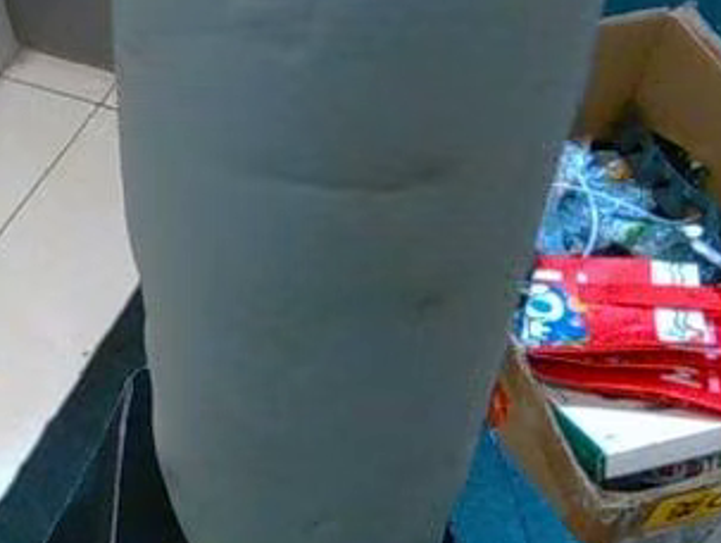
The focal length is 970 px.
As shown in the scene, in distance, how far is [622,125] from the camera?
1.108 m

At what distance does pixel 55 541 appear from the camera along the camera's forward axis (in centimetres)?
7.4

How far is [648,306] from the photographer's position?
0.846m

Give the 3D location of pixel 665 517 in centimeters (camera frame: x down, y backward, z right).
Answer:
(17.8, -74.4, 21.5)

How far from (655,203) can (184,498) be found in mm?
978

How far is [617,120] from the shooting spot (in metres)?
1.107

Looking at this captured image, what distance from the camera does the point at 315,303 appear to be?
0.186 feet

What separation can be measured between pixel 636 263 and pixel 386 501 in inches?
33.67

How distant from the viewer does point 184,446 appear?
0.208 ft

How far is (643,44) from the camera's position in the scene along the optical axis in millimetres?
1032

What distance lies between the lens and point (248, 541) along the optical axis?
6.5 centimetres

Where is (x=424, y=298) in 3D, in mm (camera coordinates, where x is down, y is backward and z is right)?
(2, -58, 4)

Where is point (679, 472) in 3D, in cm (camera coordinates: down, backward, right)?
(14.6, -75.0, 22.7)

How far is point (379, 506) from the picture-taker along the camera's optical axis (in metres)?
0.064
